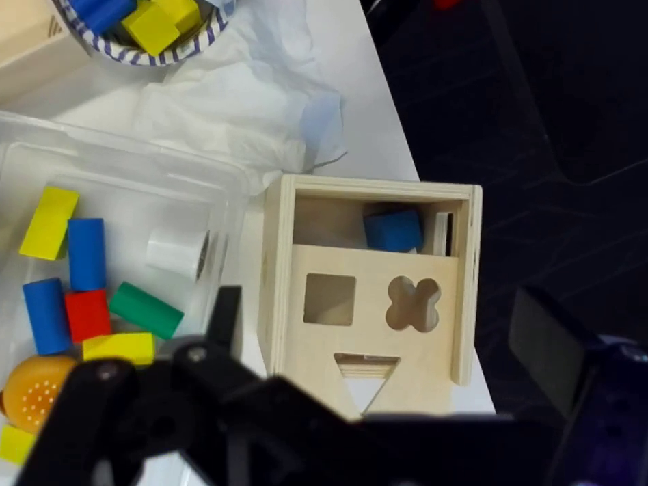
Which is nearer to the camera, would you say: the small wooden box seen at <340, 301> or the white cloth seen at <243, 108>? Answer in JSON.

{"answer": "small wooden box"}

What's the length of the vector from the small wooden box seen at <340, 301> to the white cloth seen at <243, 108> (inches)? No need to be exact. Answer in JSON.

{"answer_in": 7}

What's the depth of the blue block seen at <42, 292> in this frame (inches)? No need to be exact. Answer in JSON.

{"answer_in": 16}

